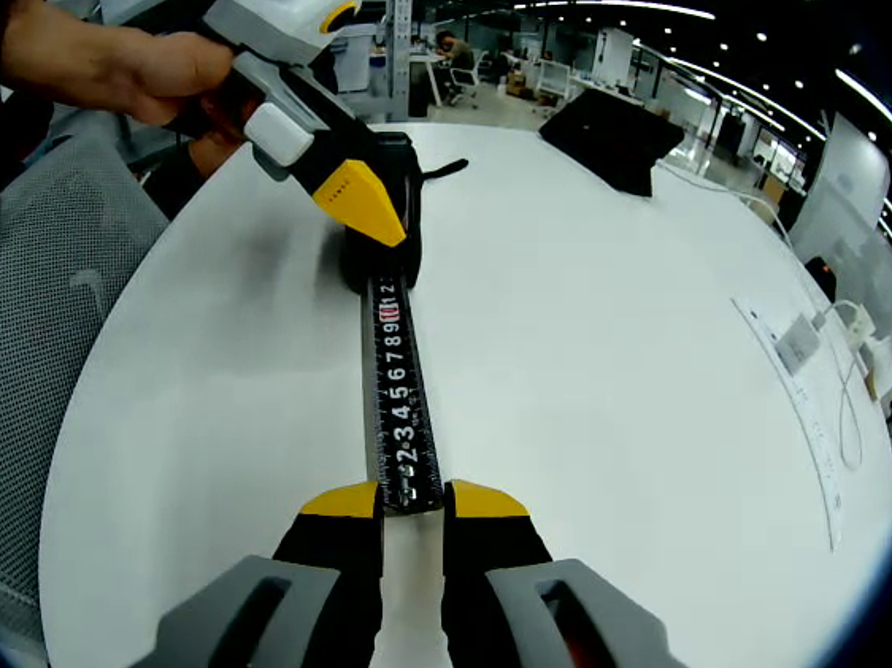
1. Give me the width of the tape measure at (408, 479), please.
The breadth of the tape measure at (408, 479) is about 24 millimeters.
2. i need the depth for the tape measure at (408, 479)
From the viewpoint of this photo, the tape measure at (408, 479) is 110 millimeters away.
